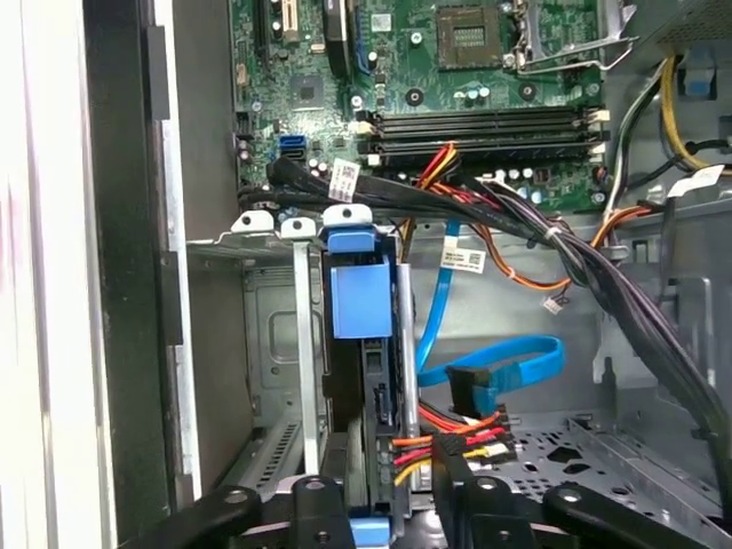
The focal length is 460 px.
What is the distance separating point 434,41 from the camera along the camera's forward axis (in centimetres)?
30.0

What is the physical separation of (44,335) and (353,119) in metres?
0.27

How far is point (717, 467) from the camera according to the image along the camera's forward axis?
0.610 ft

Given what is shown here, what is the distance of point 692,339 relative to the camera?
22.5 cm

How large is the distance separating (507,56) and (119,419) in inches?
11.84

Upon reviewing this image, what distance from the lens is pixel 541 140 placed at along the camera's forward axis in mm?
290

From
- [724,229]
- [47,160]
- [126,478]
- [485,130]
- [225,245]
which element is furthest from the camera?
[47,160]

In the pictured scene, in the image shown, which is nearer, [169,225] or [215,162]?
[169,225]

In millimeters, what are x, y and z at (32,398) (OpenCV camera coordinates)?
(-240, 87, 326)

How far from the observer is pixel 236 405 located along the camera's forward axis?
0.892 feet

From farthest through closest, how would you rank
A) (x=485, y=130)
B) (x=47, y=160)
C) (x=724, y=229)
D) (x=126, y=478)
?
1. (x=47, y=160)
2. (x=485, y=130)
3. (x=724, y=229)
4. (x=126, y=478)

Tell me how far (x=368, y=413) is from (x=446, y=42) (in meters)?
0.25

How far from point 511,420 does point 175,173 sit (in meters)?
0.27

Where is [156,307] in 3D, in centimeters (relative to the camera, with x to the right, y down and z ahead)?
(-6.8, 0.9, 14.8)

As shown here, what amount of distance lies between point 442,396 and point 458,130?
0.593ft

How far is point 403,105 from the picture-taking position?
0.989ft

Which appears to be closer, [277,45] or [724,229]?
[724,229]

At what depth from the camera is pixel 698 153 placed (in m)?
0.31

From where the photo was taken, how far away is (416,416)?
0.576 ft

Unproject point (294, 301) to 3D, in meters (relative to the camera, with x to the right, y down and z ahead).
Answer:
(-0.048, 0.015, 0.317)

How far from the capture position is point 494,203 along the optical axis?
24.9 centimetres

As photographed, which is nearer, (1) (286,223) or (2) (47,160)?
(1) (286,223)

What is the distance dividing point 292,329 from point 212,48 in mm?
181
